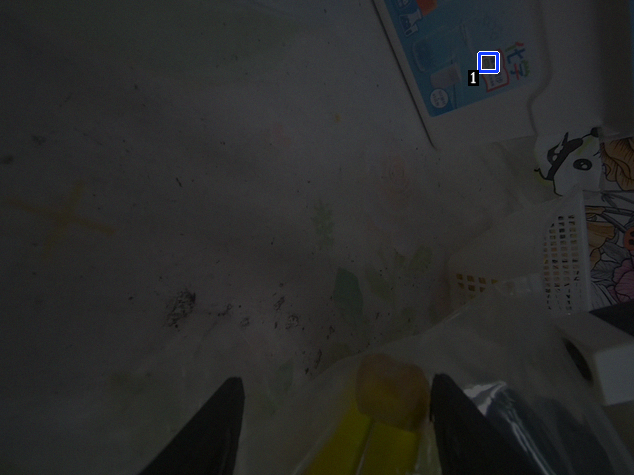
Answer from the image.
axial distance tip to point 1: 20.8 centimetres
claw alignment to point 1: 12.5 centimetres to the right and 10.6 centimetres up
